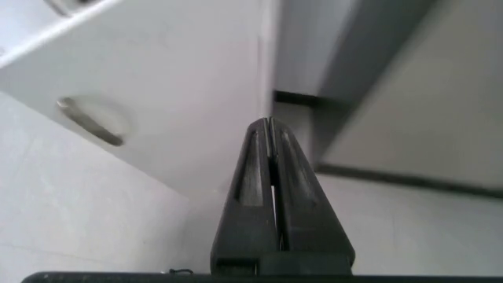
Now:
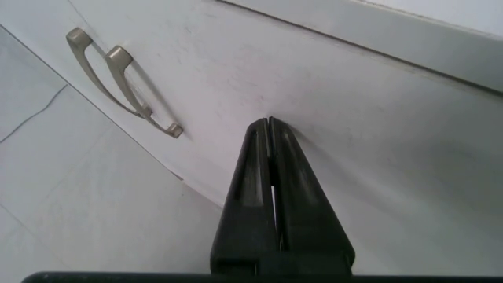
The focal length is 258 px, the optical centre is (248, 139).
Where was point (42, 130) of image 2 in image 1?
out of view
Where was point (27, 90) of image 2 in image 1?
out of view
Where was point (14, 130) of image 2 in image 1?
out of view
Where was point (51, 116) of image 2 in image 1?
out of view
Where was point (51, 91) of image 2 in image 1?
out of view
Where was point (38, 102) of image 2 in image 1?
out of view
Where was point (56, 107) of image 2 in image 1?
out of view
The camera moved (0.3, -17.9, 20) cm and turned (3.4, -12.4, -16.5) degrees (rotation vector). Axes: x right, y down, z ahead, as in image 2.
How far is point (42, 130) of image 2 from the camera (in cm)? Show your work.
In image 1: out of view, so can't triangulate
Estimated depth ≈ 102.6 cm
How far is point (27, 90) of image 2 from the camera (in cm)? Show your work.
In image 1: out of view, so can't triangulate
Estimated depth ≈ 114.1 cm
